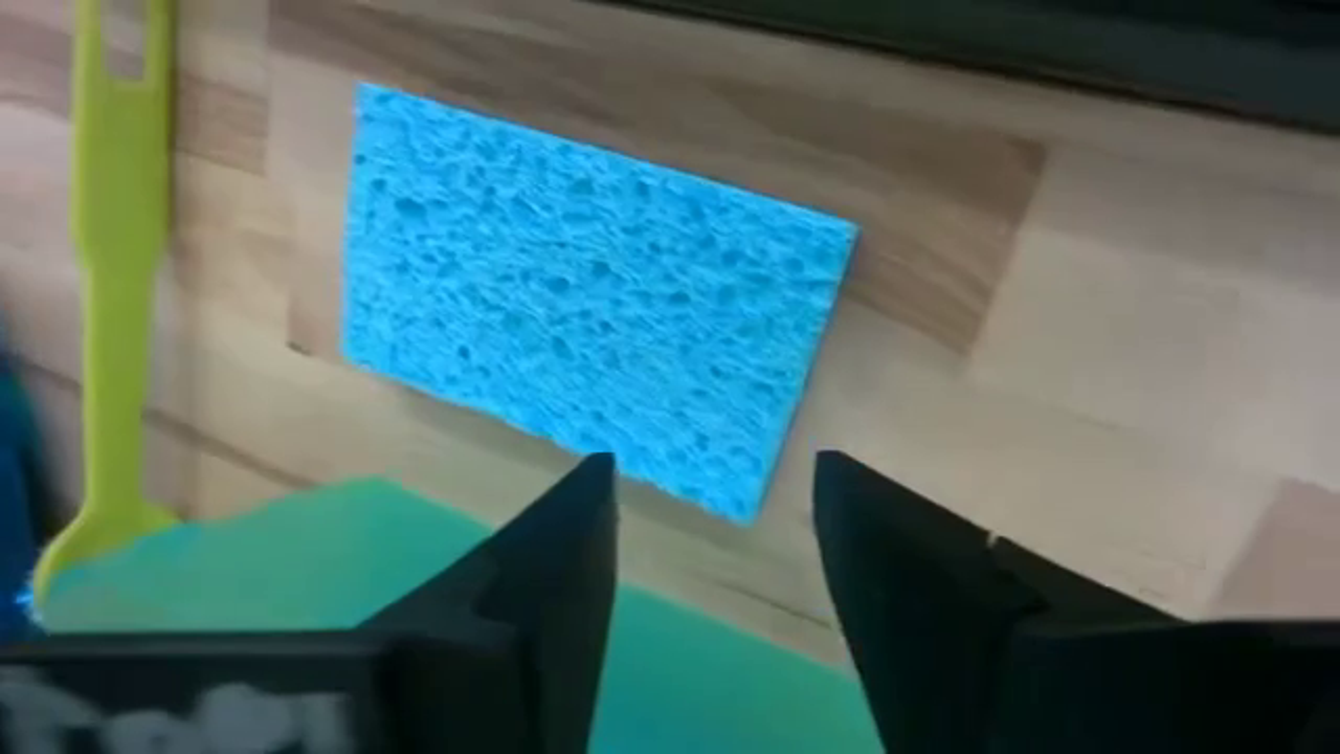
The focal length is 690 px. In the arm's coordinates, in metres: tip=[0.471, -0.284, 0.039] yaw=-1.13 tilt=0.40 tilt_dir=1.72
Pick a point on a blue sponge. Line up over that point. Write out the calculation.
Blue sponge: pixel (589, 292)
Spot straight below the gripper: (773, 441)
Offset right in the image ≈ -0.036 m
Offset up in the image ≈ 0.028 m
Image right, in the arm's axes = (cos(yaw), sin(yaw)) = (cos(-1.13), sin(-1.13)) = (0.427, -0.904)
Image up, in the arm's axes = (-sin(yaw), cos(yaw)) = (0.904, 0.427)
Move = offset right · image right + offset up · image up = -0.036 · (0.427, -0.904) + 0.028 · (0.904, 0.427) = (0.010, 0.044) m
Goal = tip + move = (0.471, -0.284) + (0.010, 0.044) = (0.481, -0.240) m
Distance to move = √(0.010² + 0.044²) = 0.045 m
Lined up to begin with (within 0.02 m)? 0.045 ≥ 0.02, so no
